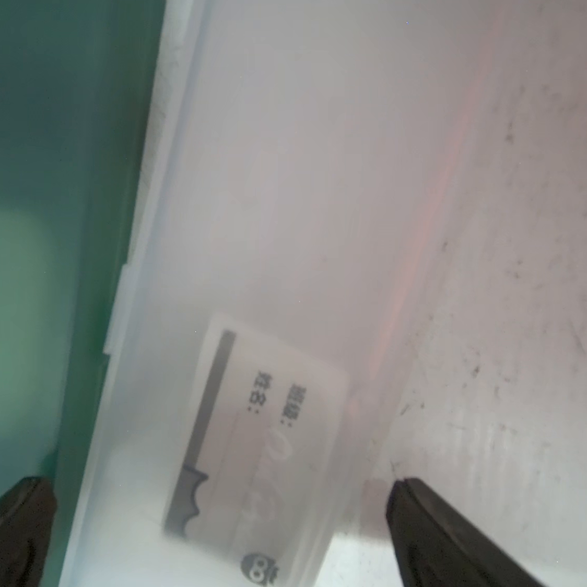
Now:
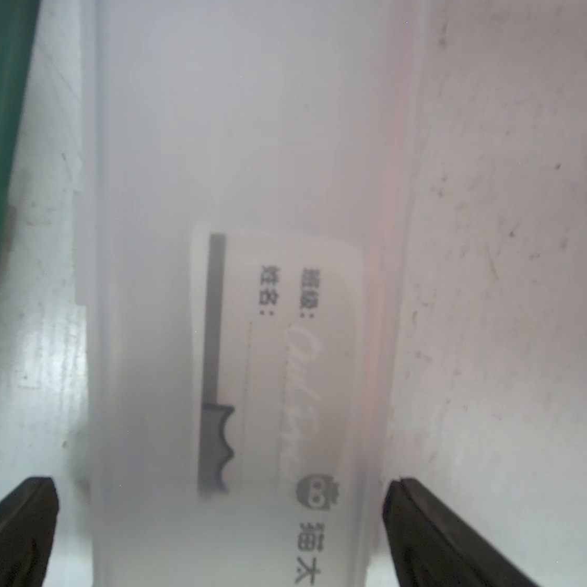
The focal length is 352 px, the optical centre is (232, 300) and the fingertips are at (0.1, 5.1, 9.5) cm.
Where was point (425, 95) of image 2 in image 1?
[490, 189]
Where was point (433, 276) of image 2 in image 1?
[514, 353]
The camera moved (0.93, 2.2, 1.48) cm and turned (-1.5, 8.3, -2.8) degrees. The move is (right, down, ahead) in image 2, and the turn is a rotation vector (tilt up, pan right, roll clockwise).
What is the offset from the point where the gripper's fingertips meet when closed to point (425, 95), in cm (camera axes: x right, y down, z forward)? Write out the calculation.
In image 1: (490, 189)
Lens distortion: small
Without the rotation = (490, 189) rotated by (1.5, -8.3, 2.8) degrees = (425, 200)
Disparity in y = 200 - 95 = 105 px
Pixels from centre = 200 - 300 = -100 px
Depth = (focal length * move down - pixels from centre * move ahead) / disparity = (352 * 2.2 - (-100) * 1.48) / 105 = (774.4 - (-148)) / 105 = 922.4 / 105 = 8.8 cm
Right of the camera ~ 4.8 cm
Down from the camera ~ -4.8 cm
Offset = (right, down, depth) - fingertips = (4.8, -4.8, 8.8) - (0.1, 5.1, 9.5) = (4.7, -9.9, -0.7) cm
Is that point where the fingertips would close? no
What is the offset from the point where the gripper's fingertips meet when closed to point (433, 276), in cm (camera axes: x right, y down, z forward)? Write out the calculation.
In image 1: (514, 353)
Lens distortion: small
Without the rotation = (514, 353) rotated by (1.5, -8.3, 2.8) degrees = (435, 350)
Disparity in y = 350 - 276 = 74 px
Pixels from centre = 350 - 300 = 50 px
Depth = (focal length * move down - pixels from centre * move ahead) / disparity = (352 * 2.2 - 50 * 1.48) / 74 = (774.4 - 74) / 74 = 700.4 / 74 = 9.5 cm
Right of the camera = (x - centre x) * depth / focal length = (433 - 232) * 9.5 / 352 = 5.4 cm
Down from the camera = (y - centre y) * depth / focal length = (276 - 300) * 9.5 / 352 = -0.6 cm
Offset = (right, down, depth) - fingertips = (5.4, -0.6, 9.5) - (0.1, 5.1, 9.5) = (5.3, -5.7, 0.0) cm
Is that point where the fingertips would close? no
